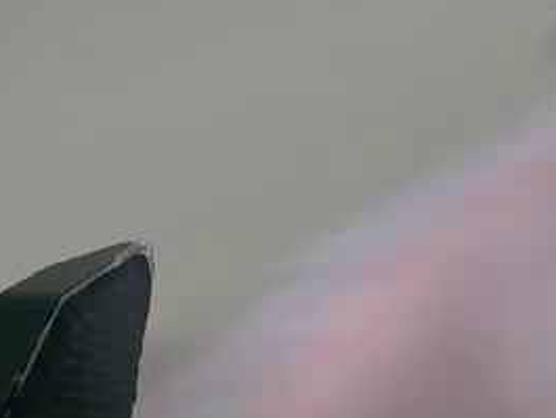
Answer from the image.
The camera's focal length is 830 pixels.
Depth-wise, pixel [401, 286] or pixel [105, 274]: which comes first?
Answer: Pixel [105, 274]
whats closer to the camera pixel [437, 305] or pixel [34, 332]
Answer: Pixel [34, 332]
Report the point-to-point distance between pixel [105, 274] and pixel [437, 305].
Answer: Approximately 11.5 centimetres
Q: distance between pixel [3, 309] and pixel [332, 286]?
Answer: Approximately 12.8 centimetres
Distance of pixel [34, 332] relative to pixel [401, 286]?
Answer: Approximately 13.2 centimetres
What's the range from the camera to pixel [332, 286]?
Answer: Approximately 19.9 centimetres
